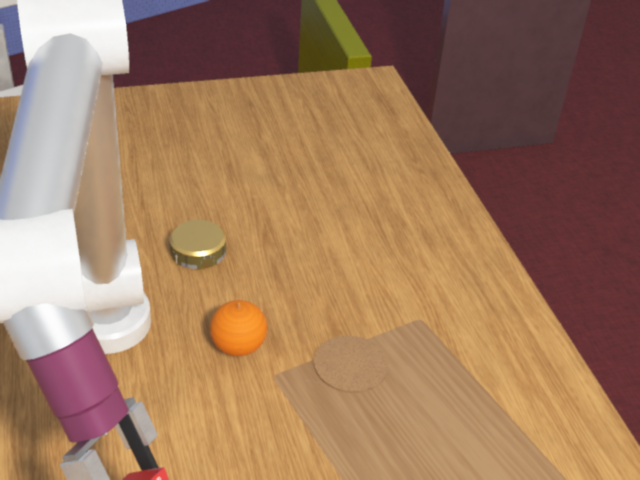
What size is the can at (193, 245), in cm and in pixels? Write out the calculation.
Real size: about 8.1 cm
Edge pixels: (170, 245), (225, 245)
Apparent size = 225 - 170 = 55 px
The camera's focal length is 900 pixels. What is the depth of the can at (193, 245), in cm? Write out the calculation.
Depth = focal length * real size / apparent size = 900 * 8.1 / 55 = 132.5 cm
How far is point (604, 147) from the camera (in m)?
3.19
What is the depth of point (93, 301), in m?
1.16
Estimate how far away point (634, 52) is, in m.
3.76
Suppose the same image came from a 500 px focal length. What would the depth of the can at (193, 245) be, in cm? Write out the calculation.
Depth = focal length * real size / apparent size = 500 * 8.1 / 55 = 73.6 cm
